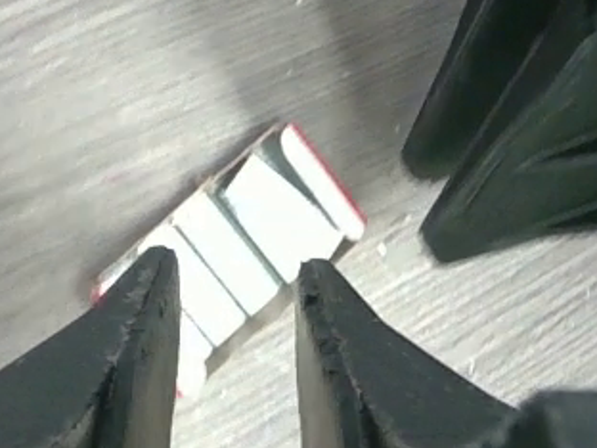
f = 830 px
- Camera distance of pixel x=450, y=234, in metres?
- approx. 0.207 m
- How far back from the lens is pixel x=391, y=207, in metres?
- approx. 0.256 m
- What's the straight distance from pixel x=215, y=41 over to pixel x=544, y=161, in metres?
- approx. 0.097 m
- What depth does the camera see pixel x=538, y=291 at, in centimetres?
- approx. 27.7 cm
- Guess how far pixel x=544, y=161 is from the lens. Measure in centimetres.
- approx. 19.2 cm
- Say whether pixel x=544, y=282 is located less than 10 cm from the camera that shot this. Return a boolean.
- false
